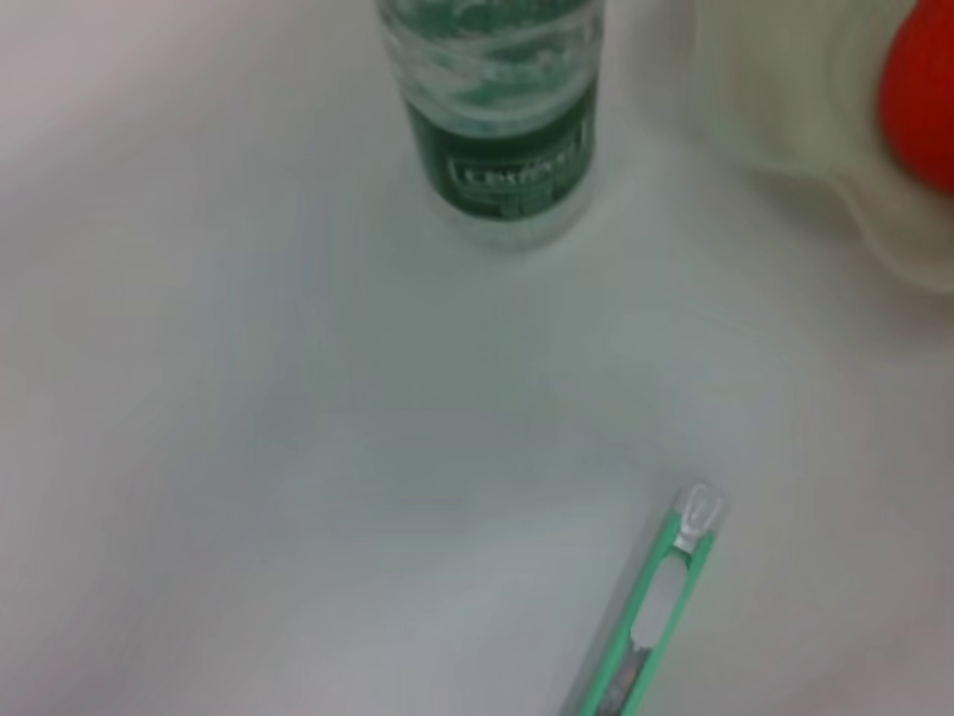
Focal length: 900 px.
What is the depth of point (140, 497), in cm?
30.3
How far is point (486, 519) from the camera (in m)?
0.29
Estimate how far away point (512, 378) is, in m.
0.30
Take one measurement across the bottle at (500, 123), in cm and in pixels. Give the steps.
Physical size ~ 5.4 cm
Opposite edges: (410, 123), (595, 123)
Size in pixels = 595 - 410 = 185 px
